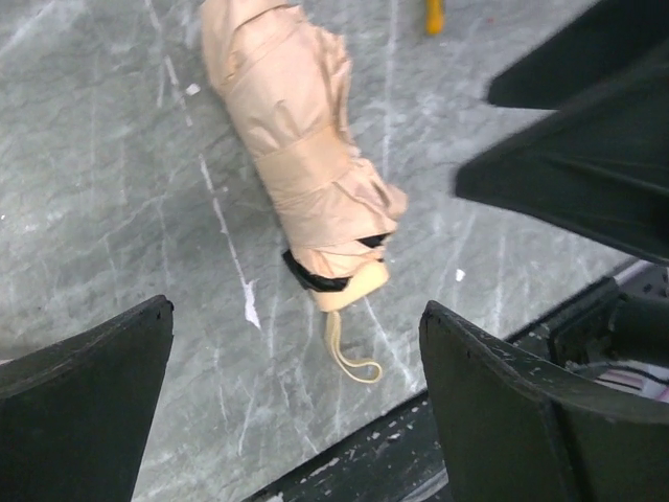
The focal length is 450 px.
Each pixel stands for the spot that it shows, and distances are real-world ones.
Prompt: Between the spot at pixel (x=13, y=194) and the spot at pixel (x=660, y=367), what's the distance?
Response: The spot at pixel (x=660, y=367) lies at a distance from the spot at pixel (x=13, y=194) of about 52.8 centimetres.

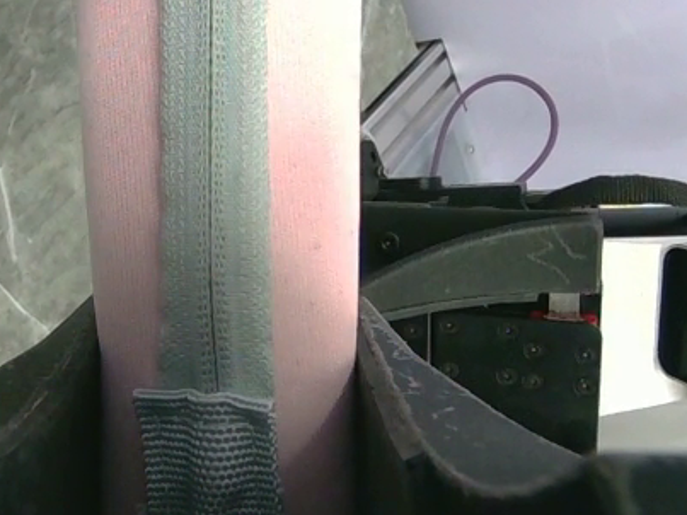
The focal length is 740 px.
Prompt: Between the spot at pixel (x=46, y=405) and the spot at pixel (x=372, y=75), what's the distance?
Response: The spot at pixel (x=372, y=75) lies at a distance from the spot at pixel (x=46, y=405) of about 68.1 centimetres.

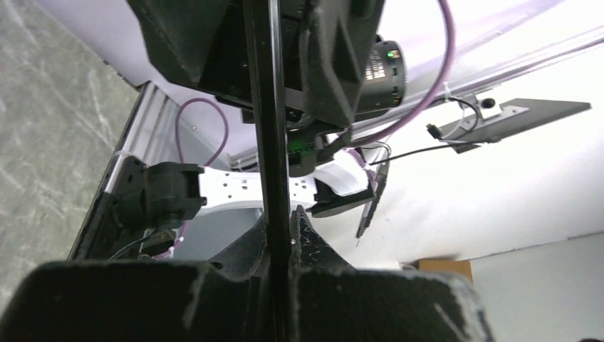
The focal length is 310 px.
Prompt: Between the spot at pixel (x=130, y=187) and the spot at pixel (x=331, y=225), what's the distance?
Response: The spot at pixel (x=331, y=225) lies at a distance from the spot at pixel (x=130, y=187) of about 122.9 centimetres.

